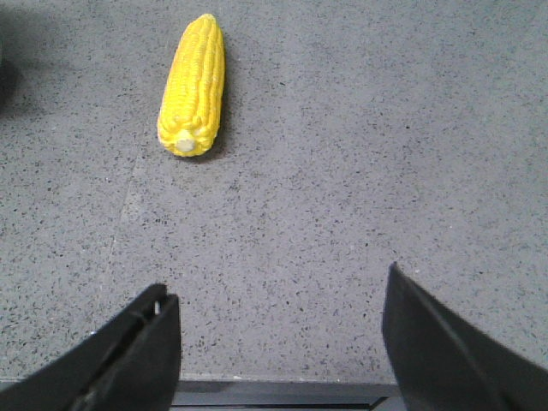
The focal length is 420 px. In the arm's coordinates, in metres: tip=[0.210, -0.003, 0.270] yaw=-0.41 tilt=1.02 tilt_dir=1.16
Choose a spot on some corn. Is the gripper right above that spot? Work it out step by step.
Corn: at (189, 119)
Going straight down, the gripper lands: below the image
Error right in the image ≈ -0.066 m
Error up in the image ≈ 0.197 m
Image right, in the arm's axes = (cos(yaw), sin(yaw)) = (cos(-0.41), sin(-0.41)) = (0.917, -0.399)
Image up, in the arm's axes = (-sin(yaw), cos(yaw)) = (0.399, 0.917)
Move = error right × image right + error up × image up = -0.066 × (0.917, -0.399) + 0.197 × (0.399, 0.917) = (0.018, 0.207) m
Goal = tip + move = (0.210, -0.003) + (0.018, 0.207) = (0.228, 0.204) m
Distance to move = √(0.018² + 0.207²) = 0.208 m
Lined up (within 0.02 m)? 0.208 ≥ 0.02, so no
